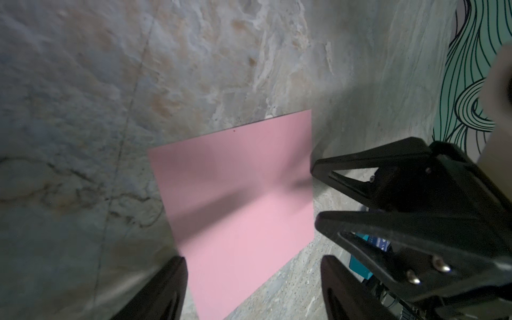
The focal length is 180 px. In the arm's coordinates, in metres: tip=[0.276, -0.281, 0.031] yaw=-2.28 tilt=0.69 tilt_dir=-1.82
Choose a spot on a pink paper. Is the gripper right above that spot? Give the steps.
Pink paper: at (238, 199)
Spot straight below the gripper: (228, 239)
Offset right in the picture ≈ 0.008 m
Offset up in the picture ≈ 0.024 m
Picture right, in the arm's axes = (cos(yaw), sin(yaw)) = (cos(-2.28), sin(-2.28)) = (-0.651, -0.759)
Picture up, in the arm's axes = (-sin(yaw), cos(yaw)) = (0.759, -0.651)
Move = offset right · picture right + offset up · picture up = 0.008 · (-0.651, -0.759) + 0.024 · (0.759, -0.651) = (0.013, -0.022) m
Goal = tip + move = (0.276, -0.281) + (0.013, -0.022) = (0.289, -0.303) m
Length of the move = √(0.013² + (-0.022)²) = 0.026 m
Lined up (within 0.02 m)? 0.026 ≥ 0.02, so no
